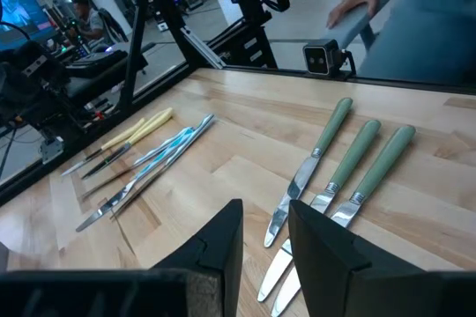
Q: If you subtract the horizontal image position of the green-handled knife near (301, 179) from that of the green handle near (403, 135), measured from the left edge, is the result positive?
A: yes
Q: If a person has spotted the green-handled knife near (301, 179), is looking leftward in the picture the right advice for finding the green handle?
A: no
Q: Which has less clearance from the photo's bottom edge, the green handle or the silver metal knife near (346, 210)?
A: the silver metal knife
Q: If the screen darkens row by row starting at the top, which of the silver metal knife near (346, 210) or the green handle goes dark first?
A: the green handle
